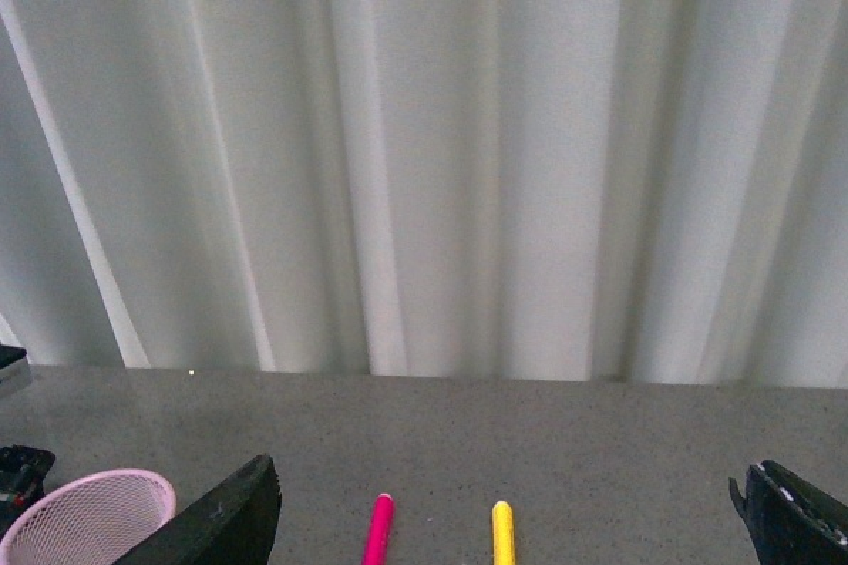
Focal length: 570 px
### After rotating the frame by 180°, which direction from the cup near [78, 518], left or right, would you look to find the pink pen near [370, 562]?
Left.

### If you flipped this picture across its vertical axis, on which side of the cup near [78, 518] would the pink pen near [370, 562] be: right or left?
Left.

